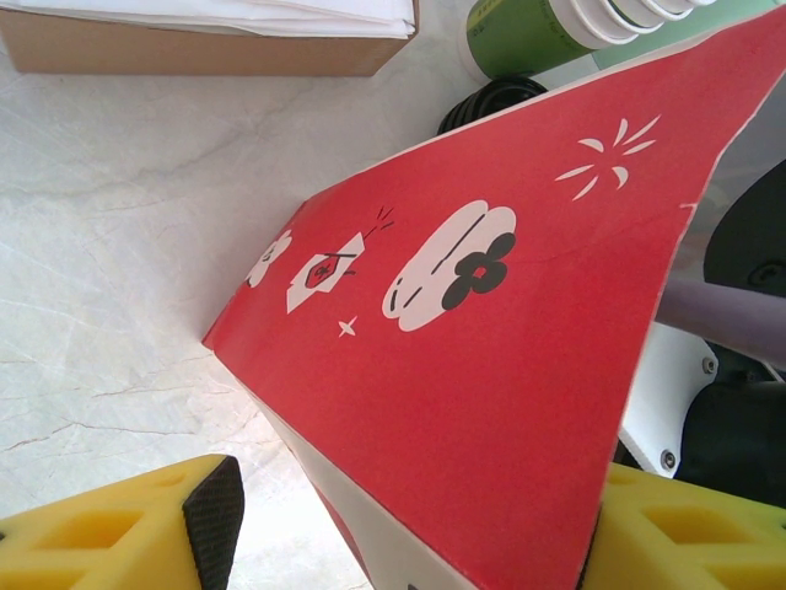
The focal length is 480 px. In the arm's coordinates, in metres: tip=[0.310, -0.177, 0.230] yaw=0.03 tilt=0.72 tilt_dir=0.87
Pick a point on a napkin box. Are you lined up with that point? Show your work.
Napkin box: at (44, 43)
Where the gripper would land if lowered vertically: (199, 378)
Error right in the image ≈ -0.075 m
Error up in the image ≈ 0.157 m
Image right, in the arm's axes = (cos(yaw), sin(yaw)) = (cos(0.03), sin(0.03)) = (1.000, 0.030)
Image up, in the arm's axes = (-sin(yaw), cos(yaw)) = (-0.030, 1.000)
Move = error right × image right + error up × image up = -0.075 × (1.000, 0.030) + 0.157 × (-0.030, 1.000) = (-0.080, 0.155) m
New position = tip + move = (0.310, -0.177) + (-0.080, 0.155) = (0.230, -0.022) m
Length of the move = √((-0.080)² + 0.155²) = 0.174 m
Lined up (within 0.02 m)? 0.174 ≥ 0.02, so no
